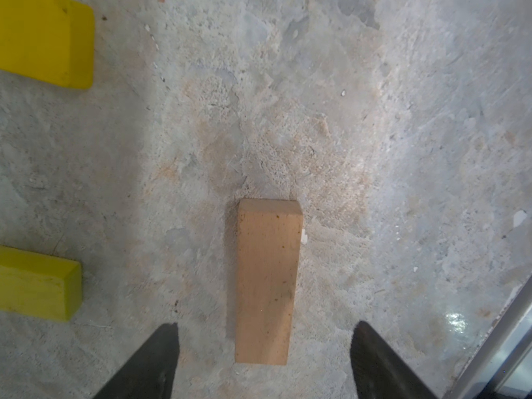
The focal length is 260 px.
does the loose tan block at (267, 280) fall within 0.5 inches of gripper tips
No.
